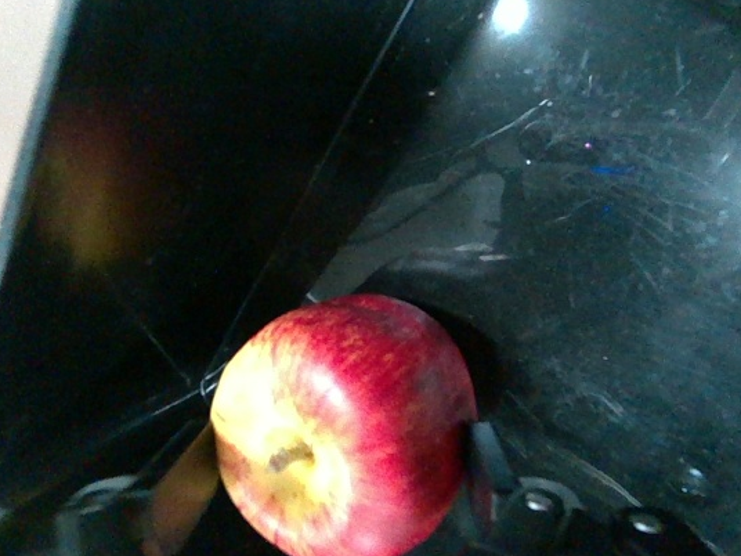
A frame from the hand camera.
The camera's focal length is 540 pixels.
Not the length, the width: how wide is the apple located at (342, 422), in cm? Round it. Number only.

7

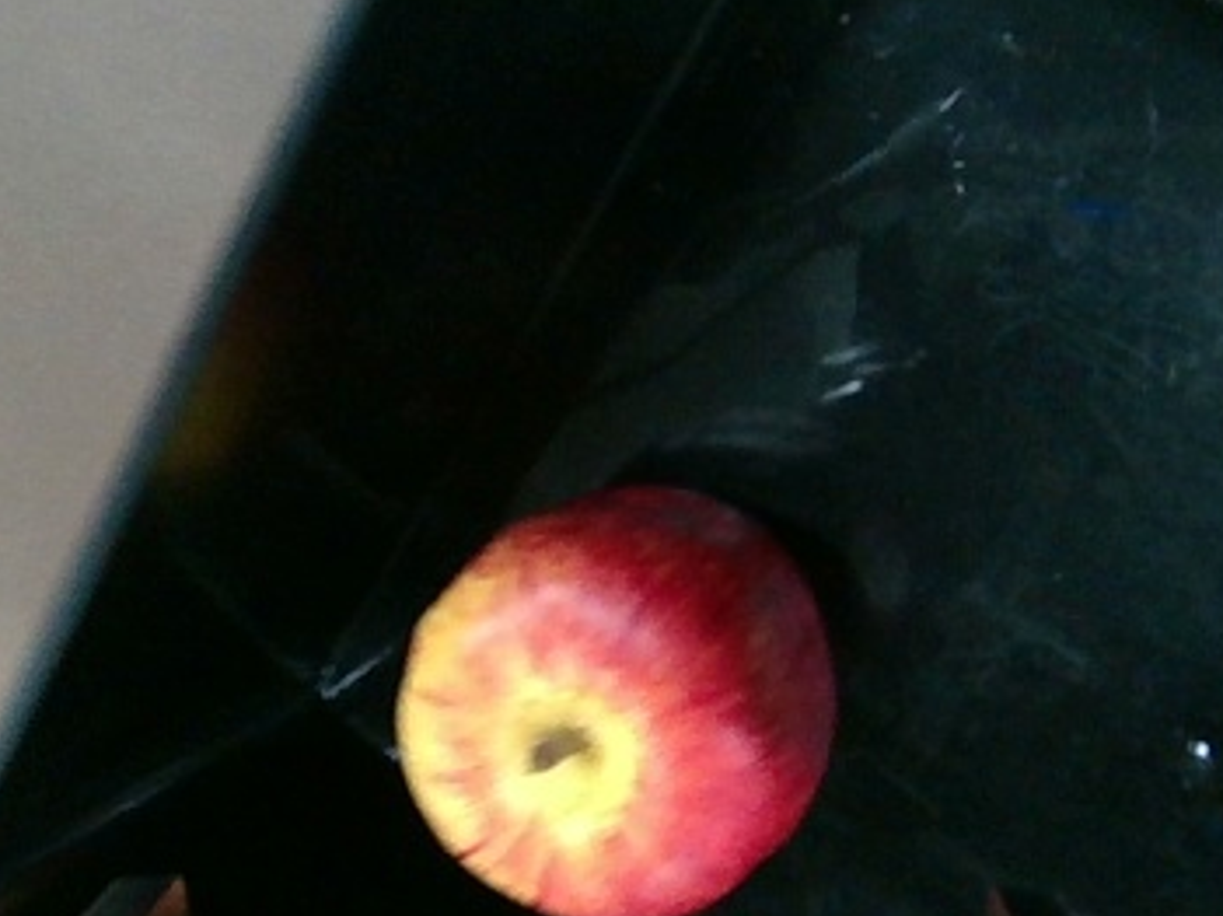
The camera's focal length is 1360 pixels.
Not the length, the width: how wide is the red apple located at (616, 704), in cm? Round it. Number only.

8

